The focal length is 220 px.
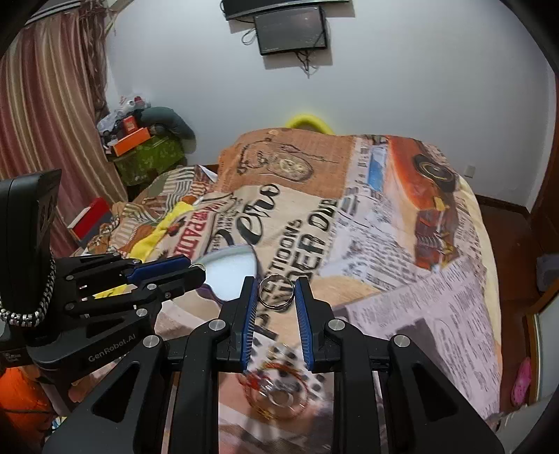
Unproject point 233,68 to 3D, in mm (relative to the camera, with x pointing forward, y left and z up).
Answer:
(1094, 252, 1056)

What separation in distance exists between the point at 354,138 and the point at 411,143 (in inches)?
8.21

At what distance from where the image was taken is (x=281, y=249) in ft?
1.101

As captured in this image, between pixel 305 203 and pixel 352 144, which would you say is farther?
pixel 352 144

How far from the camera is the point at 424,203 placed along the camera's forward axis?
44.3 cm

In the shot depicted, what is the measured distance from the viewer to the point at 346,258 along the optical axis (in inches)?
11.59

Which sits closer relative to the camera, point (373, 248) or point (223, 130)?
point (373, 248)

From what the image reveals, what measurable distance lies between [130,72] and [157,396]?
2.208 m

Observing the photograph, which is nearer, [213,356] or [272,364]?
[213,356]

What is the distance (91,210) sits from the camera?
2.888ft

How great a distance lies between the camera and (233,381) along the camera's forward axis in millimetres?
165

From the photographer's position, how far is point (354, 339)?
0.223 feet

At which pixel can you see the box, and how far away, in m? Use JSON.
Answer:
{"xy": [231, 276], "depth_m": 0.282}

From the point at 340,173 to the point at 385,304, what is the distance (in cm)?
43.0

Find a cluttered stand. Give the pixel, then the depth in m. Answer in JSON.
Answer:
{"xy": [147, 154], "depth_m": 1.283}

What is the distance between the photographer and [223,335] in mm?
74

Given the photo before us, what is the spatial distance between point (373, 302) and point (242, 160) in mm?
502

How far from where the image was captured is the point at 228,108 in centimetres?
131.4

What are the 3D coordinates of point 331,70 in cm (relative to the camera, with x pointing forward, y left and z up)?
(95.8, -34.0, 92.7)

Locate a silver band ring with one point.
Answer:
(275, 291)
